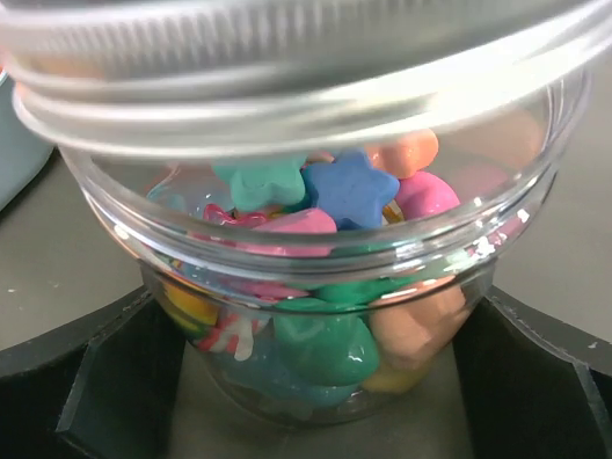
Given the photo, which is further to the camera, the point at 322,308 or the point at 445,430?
the point at 445,430

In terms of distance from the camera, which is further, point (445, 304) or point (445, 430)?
point (445, 430)

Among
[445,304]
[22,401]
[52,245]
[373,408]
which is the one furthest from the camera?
[52,245]

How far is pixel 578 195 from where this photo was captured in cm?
15.8

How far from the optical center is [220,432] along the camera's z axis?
0.122m

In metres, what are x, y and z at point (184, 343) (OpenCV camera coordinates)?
(-0.037, 0.035, 0.139)

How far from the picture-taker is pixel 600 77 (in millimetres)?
190

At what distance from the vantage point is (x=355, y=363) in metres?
0.091

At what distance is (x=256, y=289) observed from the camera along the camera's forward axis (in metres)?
0.077

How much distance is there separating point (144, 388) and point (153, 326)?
1.5 cm

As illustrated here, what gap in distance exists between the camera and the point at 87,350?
3.32 inches

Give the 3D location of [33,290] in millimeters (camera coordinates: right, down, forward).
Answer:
(-87, 19, 146)

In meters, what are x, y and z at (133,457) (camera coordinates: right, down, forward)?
(-0.039, 0.052, 0.104)

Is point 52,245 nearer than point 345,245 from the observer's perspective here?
No

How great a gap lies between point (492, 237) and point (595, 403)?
0.031m

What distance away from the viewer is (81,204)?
163 millimetres

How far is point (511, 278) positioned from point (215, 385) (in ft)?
0.315

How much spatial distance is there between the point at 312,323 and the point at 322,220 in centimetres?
2.0

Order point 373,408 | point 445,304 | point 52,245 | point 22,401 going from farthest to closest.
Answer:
1. point 52,245
2. point 373,408
3. point 445,304
4. point 22,401

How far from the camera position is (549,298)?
13.8cm

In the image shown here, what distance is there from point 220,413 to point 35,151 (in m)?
0.123

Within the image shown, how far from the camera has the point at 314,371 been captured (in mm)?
91

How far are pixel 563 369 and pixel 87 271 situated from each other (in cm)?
13.7
